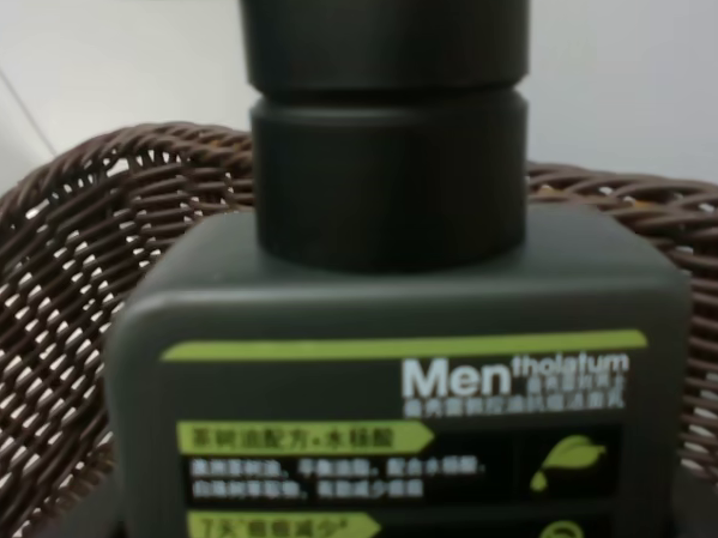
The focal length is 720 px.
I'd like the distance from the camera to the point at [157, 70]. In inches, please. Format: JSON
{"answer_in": 22.8}
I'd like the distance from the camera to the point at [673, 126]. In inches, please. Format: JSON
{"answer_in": 17.1}
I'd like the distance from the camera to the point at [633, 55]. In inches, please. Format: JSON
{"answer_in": 16.8}
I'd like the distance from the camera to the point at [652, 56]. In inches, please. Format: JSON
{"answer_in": 16.6}
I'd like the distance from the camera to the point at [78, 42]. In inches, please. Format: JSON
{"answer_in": 23.1}
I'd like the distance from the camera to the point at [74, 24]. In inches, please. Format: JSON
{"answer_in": 22.8}
